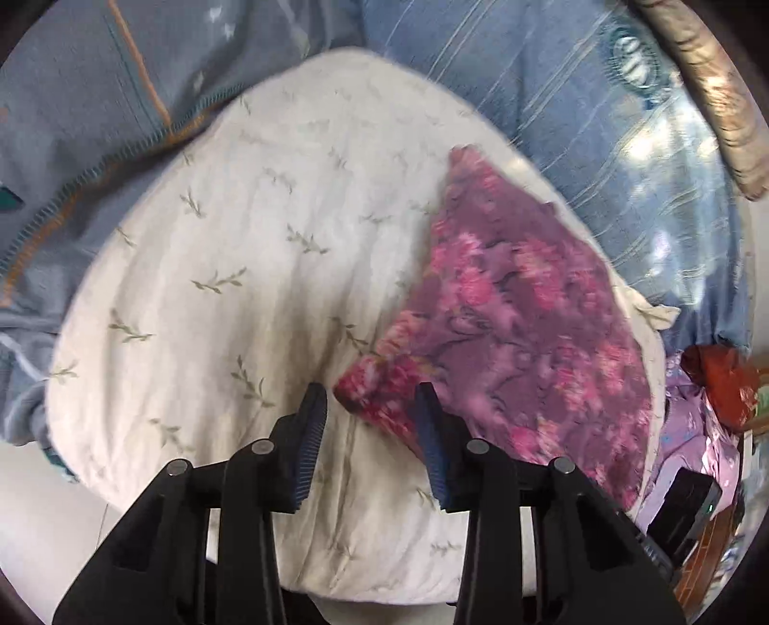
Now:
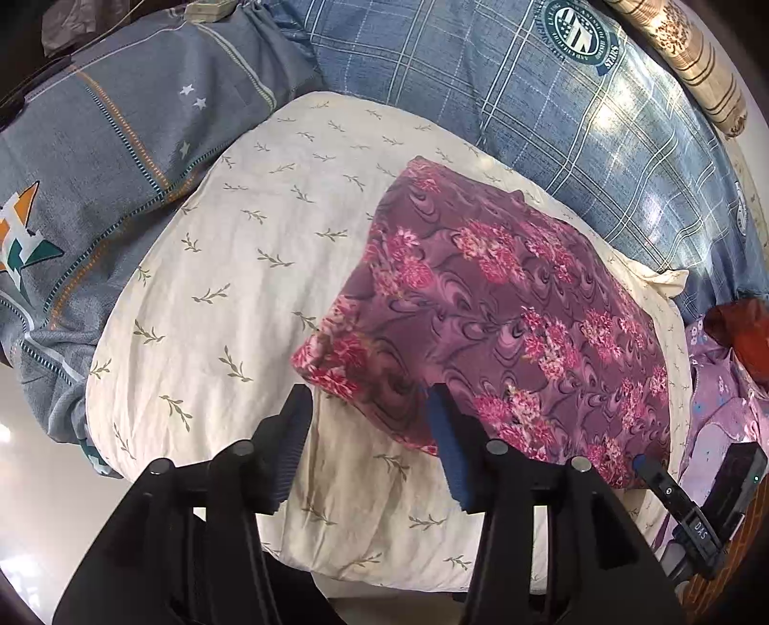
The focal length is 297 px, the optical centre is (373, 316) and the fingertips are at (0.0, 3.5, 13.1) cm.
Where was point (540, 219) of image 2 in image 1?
[575, 240]
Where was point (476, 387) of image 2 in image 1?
[513, 418]
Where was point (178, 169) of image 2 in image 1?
[186, 106]
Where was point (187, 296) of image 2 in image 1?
[184, 280]
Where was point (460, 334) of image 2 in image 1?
[511, 363]
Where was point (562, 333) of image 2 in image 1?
[585, 364]
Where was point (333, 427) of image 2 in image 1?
[368, 460]
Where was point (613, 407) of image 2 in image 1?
[609, 436]
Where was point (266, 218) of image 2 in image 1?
[295, 186]
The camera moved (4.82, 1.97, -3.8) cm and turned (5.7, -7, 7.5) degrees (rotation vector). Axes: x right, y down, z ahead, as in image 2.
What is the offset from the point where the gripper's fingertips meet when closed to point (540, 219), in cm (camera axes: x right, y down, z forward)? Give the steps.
Match in image 1: (575, 240)
Lens distortion: too large to triangulate
Depth: about 27.3 cm
Right of the camera: about 18.2 cm
Down from the camera: about -10.5 cm
From the fingertips = (right, down, depth) - fingertips = (18.2, -10.5, 27.3) - (0.0, 3.5, 13.1) = (18.2, -14.0, 14.2) cm
Between the fingers? no
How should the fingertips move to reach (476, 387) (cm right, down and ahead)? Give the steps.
Match in image 1: (513, 418)
Lens distortion: too large to triangulate
Depth: about 18.1 cm
Right of the camera: about 6.7 cm
Down from the camera: about 4.6 cm
From the fingertips = (right, down, depth) - fingertips = (6.7, 4.6, 18.1) - (0.0, 3.5, 13.1) = (6.7, 1.1, 5.0) cm
Between the fingers? no
